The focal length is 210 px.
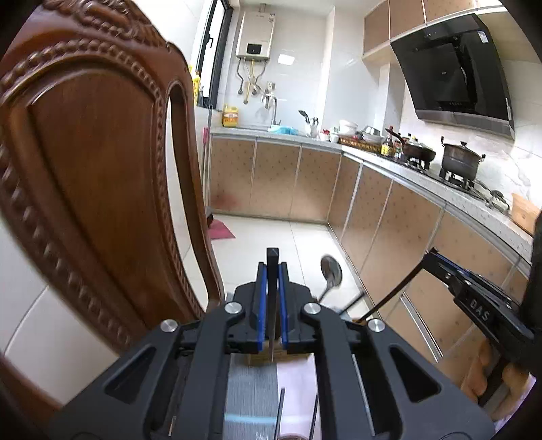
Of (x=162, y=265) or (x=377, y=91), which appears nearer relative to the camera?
(x=162, y=265)

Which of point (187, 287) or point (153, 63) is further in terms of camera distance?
point (187, 287)

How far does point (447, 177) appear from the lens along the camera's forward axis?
0.843 metres

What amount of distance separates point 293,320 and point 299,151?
1.783 meters

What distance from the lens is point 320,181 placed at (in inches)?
73.20

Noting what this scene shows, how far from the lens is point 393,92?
146.7cm

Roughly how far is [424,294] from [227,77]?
2.453 metres

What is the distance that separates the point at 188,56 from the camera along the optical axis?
781mm

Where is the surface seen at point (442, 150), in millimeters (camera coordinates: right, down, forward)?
(1277, -489, 1098)

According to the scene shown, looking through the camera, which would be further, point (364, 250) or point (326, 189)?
point (326, 189)

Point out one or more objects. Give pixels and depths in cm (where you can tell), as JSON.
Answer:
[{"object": "thin black chopstick", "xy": [272, 271], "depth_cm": 11.9}, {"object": "metal spoon", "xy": [331, 269], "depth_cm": 36.9}, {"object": "range hood", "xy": [454, 71]}, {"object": "carved wooden chair", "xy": [95, 176], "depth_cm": 12.4}, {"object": "pot", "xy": [460, 162]}, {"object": "dark stick", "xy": [388, 298]}]

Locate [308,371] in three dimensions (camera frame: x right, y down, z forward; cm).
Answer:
(8.3, 35.3, 36.9)

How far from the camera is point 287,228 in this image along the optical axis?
6.272 ft

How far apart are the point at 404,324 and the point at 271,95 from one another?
2.239 metres

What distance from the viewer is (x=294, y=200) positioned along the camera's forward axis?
1942 mm

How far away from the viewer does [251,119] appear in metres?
2.068

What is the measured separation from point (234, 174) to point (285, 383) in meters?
1.687

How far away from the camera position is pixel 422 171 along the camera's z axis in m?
0.898
